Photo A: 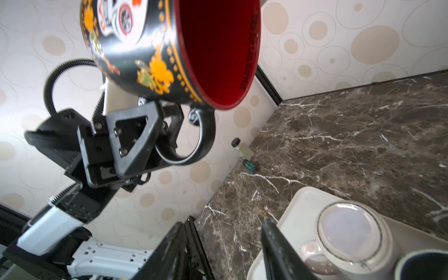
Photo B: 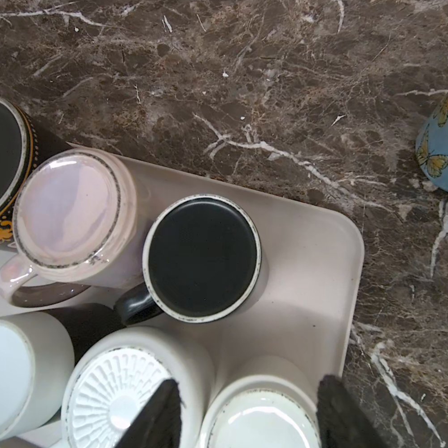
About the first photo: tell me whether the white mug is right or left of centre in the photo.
right
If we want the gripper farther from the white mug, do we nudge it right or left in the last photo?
right
